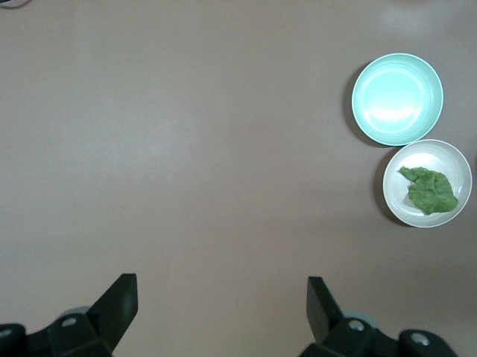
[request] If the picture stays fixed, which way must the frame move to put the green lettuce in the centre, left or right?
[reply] right
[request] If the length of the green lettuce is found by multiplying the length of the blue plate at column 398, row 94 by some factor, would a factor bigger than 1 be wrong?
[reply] yes
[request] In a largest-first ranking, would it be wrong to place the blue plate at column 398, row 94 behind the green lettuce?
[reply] yes
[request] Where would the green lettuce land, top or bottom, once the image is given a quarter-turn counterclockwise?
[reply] top
